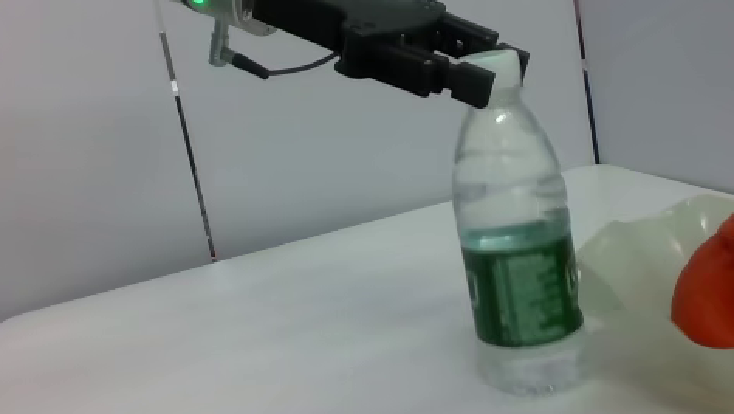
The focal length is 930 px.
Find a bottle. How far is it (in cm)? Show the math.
Pixel: (510, 188)
Edges: (488, 53), (540, 394)
Size in pixels = √((540 - 488)² + (394 - 53)²) = 345 px
Real size ≈ 18.1 cm
Depth = focal length × real size / size in pixels = 930 × 18.1 / 345 = 48.8 cm
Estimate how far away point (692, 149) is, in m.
0.841
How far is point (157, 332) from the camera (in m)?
0.698
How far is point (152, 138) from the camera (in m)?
0.858
